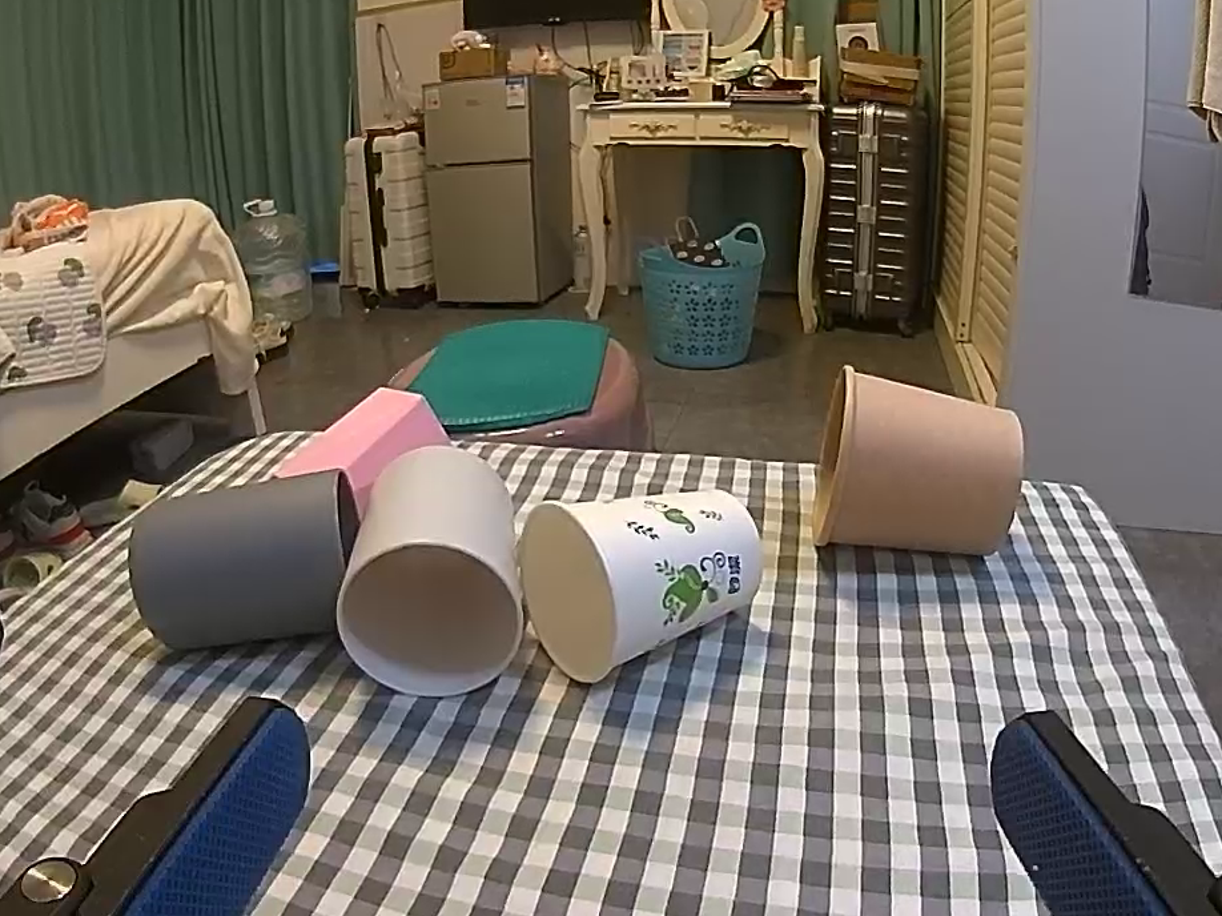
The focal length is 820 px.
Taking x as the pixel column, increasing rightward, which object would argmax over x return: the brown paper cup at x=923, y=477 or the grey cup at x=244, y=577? the brown paper cup
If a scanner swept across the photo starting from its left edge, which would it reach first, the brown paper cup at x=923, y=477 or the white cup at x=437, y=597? the white cup
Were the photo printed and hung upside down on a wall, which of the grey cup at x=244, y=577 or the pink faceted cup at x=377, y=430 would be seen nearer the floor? the pink faceted cup
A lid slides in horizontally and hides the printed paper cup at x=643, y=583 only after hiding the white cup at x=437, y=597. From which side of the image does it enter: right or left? left
